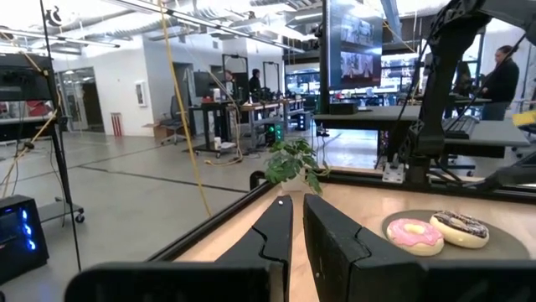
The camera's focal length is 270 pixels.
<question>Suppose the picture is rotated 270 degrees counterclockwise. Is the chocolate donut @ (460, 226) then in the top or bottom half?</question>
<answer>Bottom.</answer>
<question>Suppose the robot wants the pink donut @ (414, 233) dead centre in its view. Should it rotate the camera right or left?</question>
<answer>Right.</answer>
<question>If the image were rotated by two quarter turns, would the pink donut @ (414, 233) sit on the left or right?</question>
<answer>Left.</answer>
